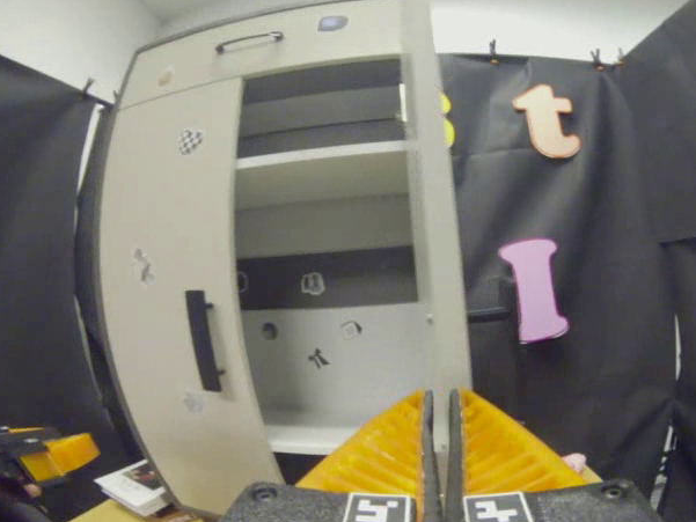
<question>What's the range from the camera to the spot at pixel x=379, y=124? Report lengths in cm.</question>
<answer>67.4 cm</answer>
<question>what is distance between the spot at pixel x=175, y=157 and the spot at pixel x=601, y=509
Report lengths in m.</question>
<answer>0.586 m</answer>
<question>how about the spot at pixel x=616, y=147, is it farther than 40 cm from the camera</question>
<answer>yes</answer>
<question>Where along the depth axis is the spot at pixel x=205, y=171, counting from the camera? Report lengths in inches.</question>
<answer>18.8 in</answer>
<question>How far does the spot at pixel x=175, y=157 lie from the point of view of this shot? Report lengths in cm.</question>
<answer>48.9 cm</answer>
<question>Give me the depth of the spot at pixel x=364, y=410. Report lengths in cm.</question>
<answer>70.3 cm</answer>
